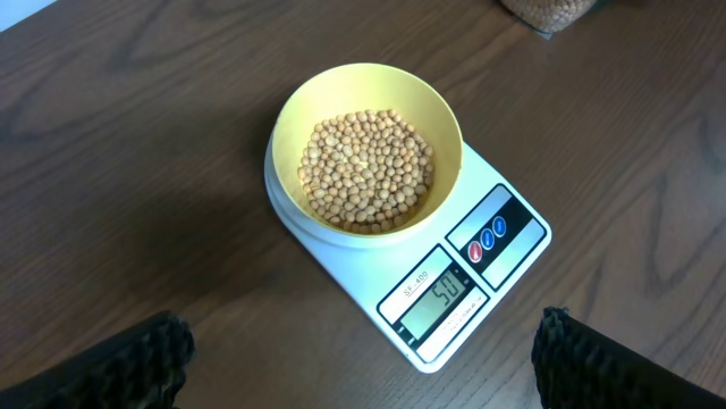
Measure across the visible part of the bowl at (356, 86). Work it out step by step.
Physical span: about 12.3 cm
Edge pixels: (314, 219), (421, 80)
Span in pixels = sqrt((421 - 314)^2 + (219 - 80)^2) = 175 px
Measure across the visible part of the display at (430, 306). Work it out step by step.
Physical span: about 5.2 cm
Edge pixels: (409, 329), (458, 279)
Span in pixels = sqrt((458 - 409)^2 + (329 - 279)^2) = 70 px
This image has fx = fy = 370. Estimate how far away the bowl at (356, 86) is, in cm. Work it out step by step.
Distance from the camera = focal length * physical span / span in pixels = 370 * 12.3 / 175 = 26.0 cm
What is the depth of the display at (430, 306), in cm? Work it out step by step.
Distance from the camera = focal length * physical span / span in pixels = 370 * 5.2 / 70 = 27.5 cm
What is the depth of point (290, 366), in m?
0.26
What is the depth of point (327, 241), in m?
0.27
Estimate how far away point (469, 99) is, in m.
0.35
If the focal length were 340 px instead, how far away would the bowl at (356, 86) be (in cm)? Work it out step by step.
Distance from the camera = focal length * physical span / span in pixels = 340 * 12.3 / 175 = 23.9 cm
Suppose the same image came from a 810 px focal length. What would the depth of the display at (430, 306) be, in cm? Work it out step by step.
Distance from the camera = focal length * physical span / span in pixels = 810 * 5.2 / 70 = 60.2 cm
